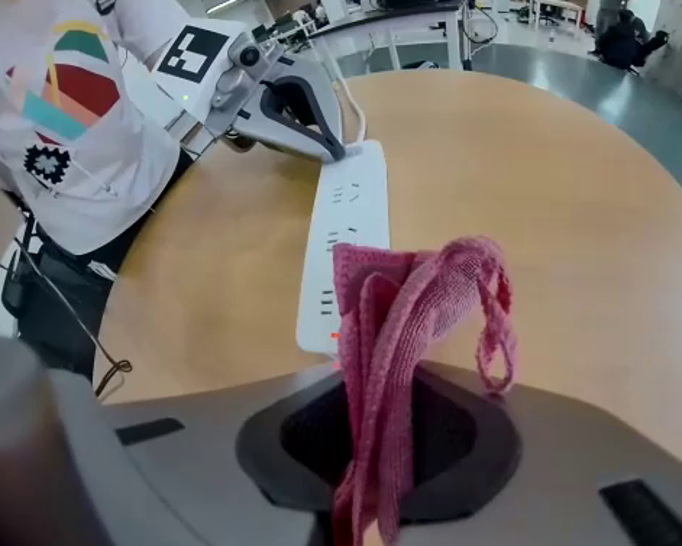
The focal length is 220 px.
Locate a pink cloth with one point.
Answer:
(401, 304)

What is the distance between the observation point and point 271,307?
192 mm

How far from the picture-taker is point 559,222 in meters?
0.118

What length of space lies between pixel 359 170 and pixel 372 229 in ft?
0.202

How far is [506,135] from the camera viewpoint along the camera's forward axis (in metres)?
0.162

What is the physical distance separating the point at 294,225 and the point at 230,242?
0.086m

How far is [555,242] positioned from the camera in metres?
0.116

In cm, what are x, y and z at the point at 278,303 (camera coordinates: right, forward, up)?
(-5.3, 19.0, -2.6)

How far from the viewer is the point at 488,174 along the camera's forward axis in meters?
0.155

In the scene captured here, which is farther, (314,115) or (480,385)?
(314,115)

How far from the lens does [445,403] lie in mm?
67

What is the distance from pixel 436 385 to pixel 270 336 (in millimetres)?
142

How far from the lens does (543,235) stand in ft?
0.397

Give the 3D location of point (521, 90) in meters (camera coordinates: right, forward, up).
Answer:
(0.233, 0.172, 0.244)

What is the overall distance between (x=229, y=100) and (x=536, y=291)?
28.6cm

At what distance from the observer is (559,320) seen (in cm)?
10.0

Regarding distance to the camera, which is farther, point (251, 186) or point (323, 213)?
point (251, 186)
